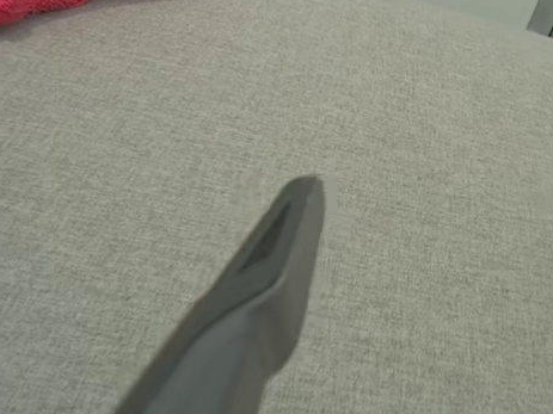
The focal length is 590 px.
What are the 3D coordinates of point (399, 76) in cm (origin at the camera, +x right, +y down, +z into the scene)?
(6.6, -7.1, 30.9)

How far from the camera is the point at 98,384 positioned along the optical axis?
0.610 feet

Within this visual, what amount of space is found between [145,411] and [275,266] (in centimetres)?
2.6

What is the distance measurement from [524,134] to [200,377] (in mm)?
256

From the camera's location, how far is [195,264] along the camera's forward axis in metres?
0.214

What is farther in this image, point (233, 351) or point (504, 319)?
point (504, 319)

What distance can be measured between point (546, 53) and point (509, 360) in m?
0.259

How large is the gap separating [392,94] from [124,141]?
0.422ft

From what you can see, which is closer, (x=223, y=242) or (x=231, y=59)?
(x=223, y=242)

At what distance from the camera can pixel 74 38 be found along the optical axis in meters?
0.301

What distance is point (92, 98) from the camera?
26.9cm

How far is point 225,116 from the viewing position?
0.269 m

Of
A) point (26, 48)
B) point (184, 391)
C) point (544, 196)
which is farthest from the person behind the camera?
point (26, 48)

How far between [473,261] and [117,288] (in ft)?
0.418

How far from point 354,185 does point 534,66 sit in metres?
0.186

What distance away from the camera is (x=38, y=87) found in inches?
10.70

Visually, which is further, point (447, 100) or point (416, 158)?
point (447, 100)

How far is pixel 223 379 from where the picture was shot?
0.247ft

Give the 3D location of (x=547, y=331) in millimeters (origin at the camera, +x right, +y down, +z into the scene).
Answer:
(100, 47, 204)

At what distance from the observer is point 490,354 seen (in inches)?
7.72

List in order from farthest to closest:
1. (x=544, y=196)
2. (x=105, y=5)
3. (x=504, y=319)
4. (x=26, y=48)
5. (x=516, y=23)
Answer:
1. (x=516, y=23)
2. (x=105, y=5)
3. (x=26, y=48)
4. (x=544, y=196)
5. (x=504, y=319)

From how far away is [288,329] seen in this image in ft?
0.288

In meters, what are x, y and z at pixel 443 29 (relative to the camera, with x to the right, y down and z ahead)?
(0.109, -0.119, 0.368)
